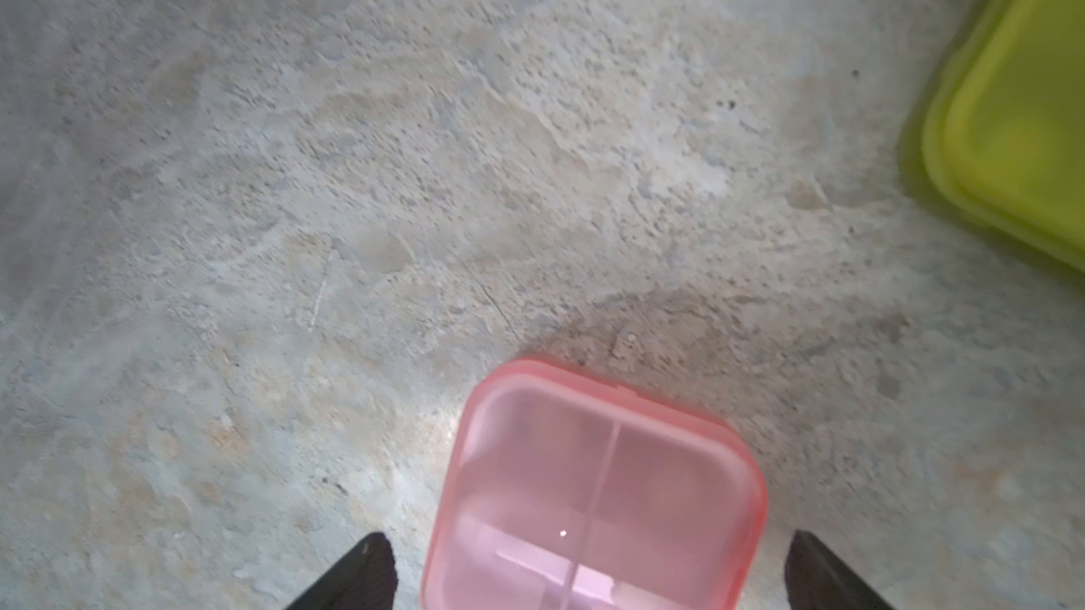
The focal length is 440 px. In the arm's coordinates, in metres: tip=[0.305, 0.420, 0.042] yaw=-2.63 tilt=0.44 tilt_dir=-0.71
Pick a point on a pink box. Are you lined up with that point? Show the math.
Pink box: at (603, 512)
Going straight down, the gripper lands at: (599, 495)
Error right in the picture ≈ 0.001 m
Error up in the picture ≈ -0.004 m
Picture right, in the arm's axes = (cos(yaw), sin(yaw)) = (cos(-2.63), sin(-2.63)) = (-0.872, -0.490)
Picture up, in the arm's axes = (-sin(yaw), cos(yaw)) = (0.490, -0.872)
Move = error right × picture right + error up × picture up = 0.001 × (-0.872, -0.490) + (-0.004) × (0.490, -0.872) = (-0.003, 0.003) m
Goal = tip + move = (0.305, 0.420) + (-0.003, 0.003) = (0.302, 0.423) m
Distance to move = √((-0.003)² + 0.003²) = 0.004 m
Lined up (within 0.02 m)? 0.004 < 0.02, so yes
